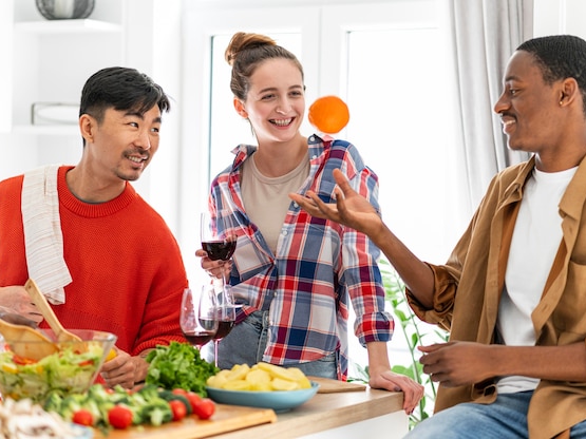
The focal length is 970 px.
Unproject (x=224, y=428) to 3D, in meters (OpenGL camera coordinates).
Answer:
(-0.14, -0.41, -1.91)

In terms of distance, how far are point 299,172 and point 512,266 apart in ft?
2.40

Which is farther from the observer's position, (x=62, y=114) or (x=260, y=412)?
(x=62, y=114)

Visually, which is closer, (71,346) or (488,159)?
(71,346)

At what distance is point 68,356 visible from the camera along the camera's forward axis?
191cm

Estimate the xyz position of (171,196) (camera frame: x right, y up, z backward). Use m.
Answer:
(-0.55, 0.10, -4.43)

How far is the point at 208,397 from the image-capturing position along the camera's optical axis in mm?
2139

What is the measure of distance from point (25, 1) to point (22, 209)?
2061 millimetres

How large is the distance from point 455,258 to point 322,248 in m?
0.38

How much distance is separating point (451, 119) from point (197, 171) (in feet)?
4.10

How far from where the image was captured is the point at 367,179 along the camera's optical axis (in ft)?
9.24

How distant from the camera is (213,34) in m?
4.40

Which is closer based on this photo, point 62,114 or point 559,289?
point 559,289

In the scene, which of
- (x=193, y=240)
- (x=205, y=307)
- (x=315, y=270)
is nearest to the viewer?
(x=205, y=307)

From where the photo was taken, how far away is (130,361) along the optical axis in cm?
229

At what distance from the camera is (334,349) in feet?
9.36

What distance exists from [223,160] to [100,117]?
182 cm

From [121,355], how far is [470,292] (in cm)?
92

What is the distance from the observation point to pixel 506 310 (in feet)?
8.20

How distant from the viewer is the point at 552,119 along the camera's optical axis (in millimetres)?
2437

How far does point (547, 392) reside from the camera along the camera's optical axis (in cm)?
230

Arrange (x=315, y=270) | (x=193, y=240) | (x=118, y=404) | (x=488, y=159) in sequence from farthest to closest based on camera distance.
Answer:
(x=193, y=240) > (x=488, y=159) > (x=315, y=270) > (x=118, y=404)

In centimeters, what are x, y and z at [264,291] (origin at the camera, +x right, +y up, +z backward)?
(-8, -21, -283)
